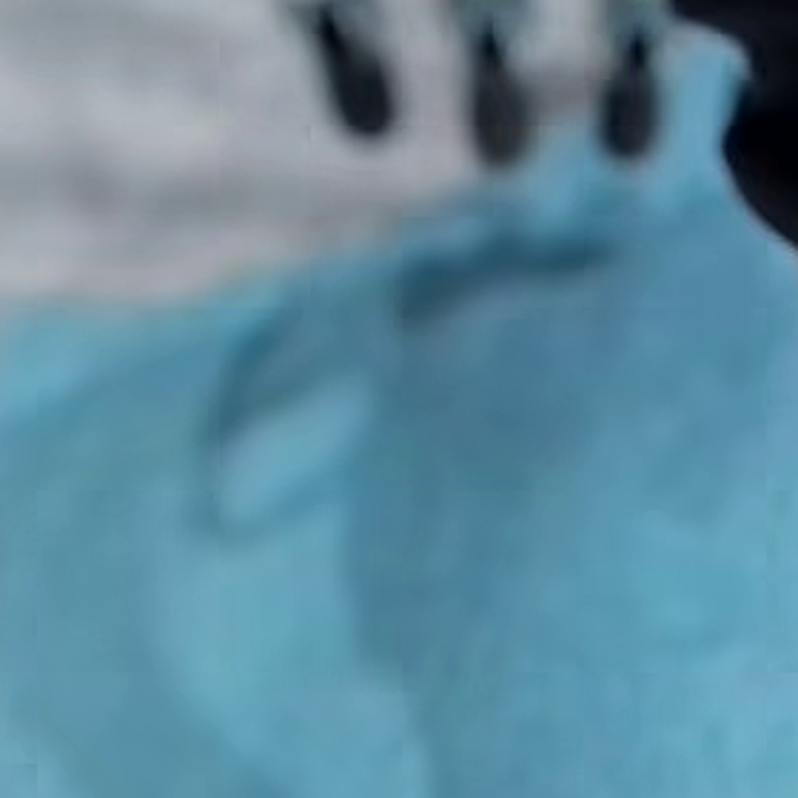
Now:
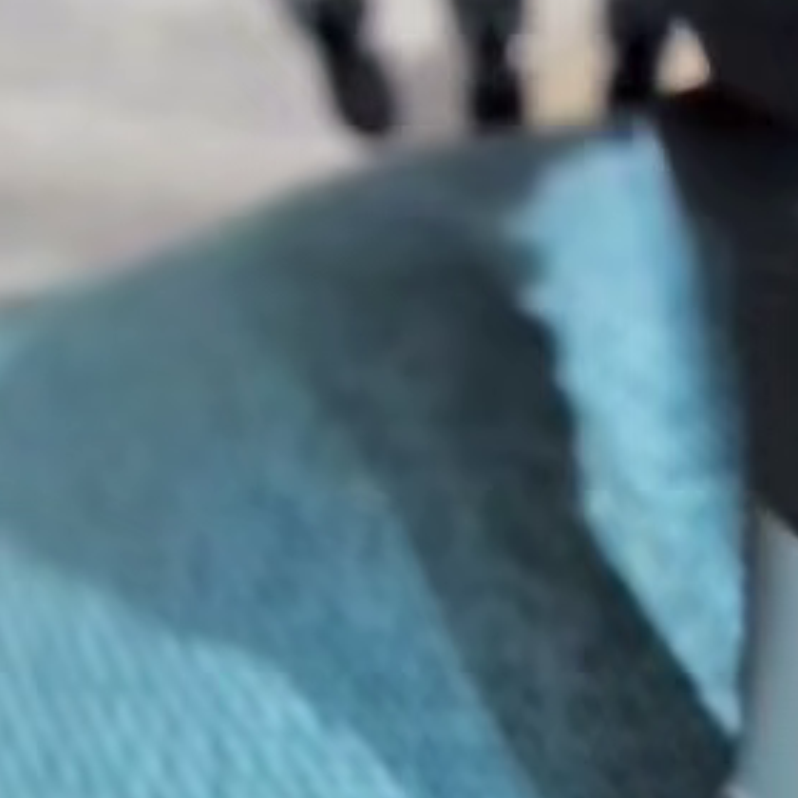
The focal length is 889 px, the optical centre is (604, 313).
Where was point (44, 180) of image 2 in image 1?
[269, 171]
